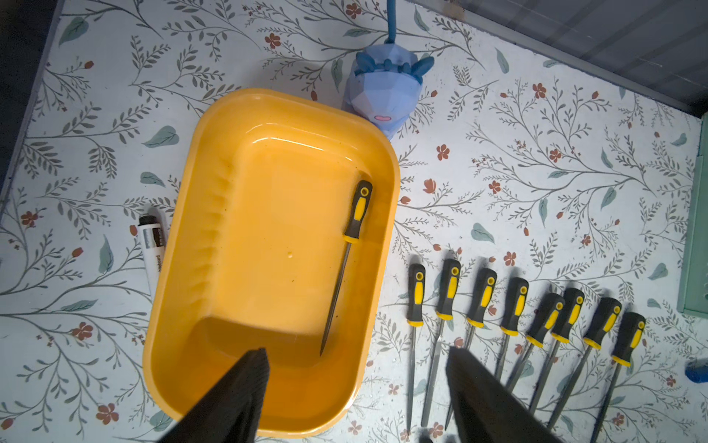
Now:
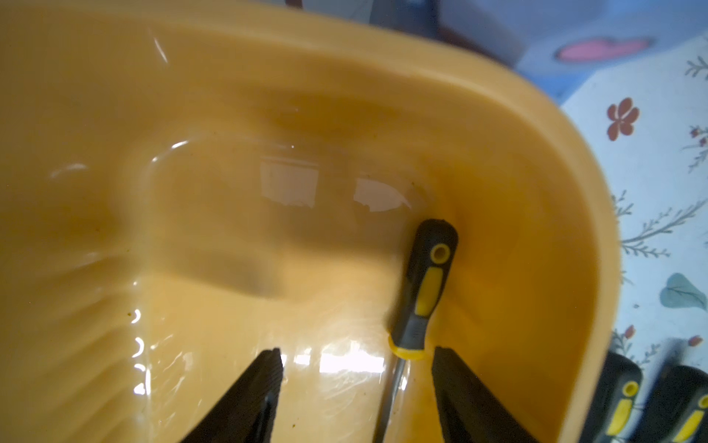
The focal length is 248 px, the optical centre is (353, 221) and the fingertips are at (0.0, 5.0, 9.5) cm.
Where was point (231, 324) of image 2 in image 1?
[269, 221]
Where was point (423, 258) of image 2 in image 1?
[358, 193]
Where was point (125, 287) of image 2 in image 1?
[227, 196]
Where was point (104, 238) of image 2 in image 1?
[231, 171]
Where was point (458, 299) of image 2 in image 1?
[373, 214]
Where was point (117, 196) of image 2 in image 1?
[239, 157]
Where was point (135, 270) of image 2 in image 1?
[232, 190]
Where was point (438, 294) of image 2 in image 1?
[364, 210]
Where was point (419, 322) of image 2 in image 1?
[356, 223]
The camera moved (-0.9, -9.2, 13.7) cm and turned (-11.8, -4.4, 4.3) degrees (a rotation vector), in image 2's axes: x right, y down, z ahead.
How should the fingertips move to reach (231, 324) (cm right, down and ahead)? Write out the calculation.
Match in image 1: (269, 221)
Lens distortion: small
Corrected for the turn = (269, 221) rotated by (11.8, 4.4, -4.3) degrees = (287, 175)
Parallax in y = 175 - 324 = -149 px
Pixels from centre = 175 - 221 = -46 px
Depth = (focal length · move down - pixels from centre · move ahead) / parallax = (248 · (-9.2) - (-46) · 13.7) / (-149) = (-2281.6 - (-630.2)) / (-149) = -1651.4 / (-149) = 11.1 cm
Right of the camera ≈ -5.5 cm
Down from the camera ≈ 4.3 cm
From the fingertips = (right, down, depth) - fingertips = (-5.5, 4.3, 11.1) - (0.0, 5.0, 9.5) = (-5.5, -0.7, 1.6) cm
Between the fingers? no
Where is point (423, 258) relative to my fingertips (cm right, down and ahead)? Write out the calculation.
Match in image 1: (358, 193)
Lens distortion: small
Corrected for the turn = (358, 193) rotated by (11.8, 4.4, -4.3) degrees = (374, 138)
Parallax in y = 138 - 258 = -120 px
Pixels from centre = 138 - 221 = -83 px
Depth = (focal length · move down - pixels from centre · move ahead) / parallax = (248 · (-9.2) - (-83) · 13.7) / (-120) = (-2281.6 - (-1137.1)) / (-120) = -1144.5 / (-120) = 9.5 cm
Right of the camera = (x - centre x) · depth / focal length = (423 - 353) · 9.5 / 248 = 2.7 cm
Down from the camera = (y - centre y) · depth / focal length = (258 - 221) · 9.5 / 248 = 1.4 cm
From the fingertips = (right, down, depth) - fingertips = (2.7, 1.4, 9.5) - (0.0, 5.0, 9.5) = (2.7, -3.6, 0.0) cm
Between the fingers? no
